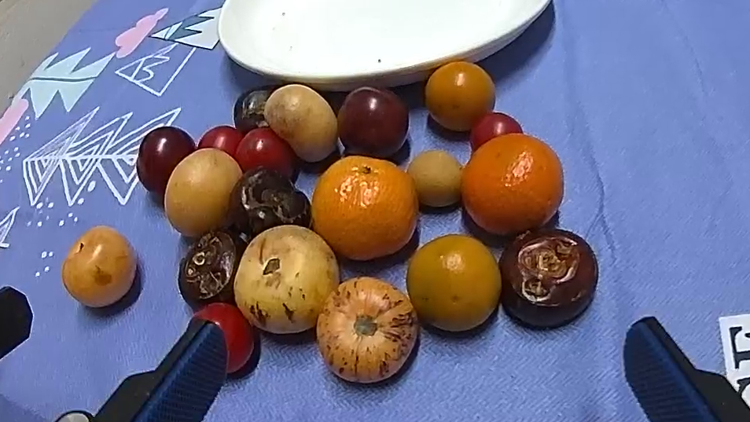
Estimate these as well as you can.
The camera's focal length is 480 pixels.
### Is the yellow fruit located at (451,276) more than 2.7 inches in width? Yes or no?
no

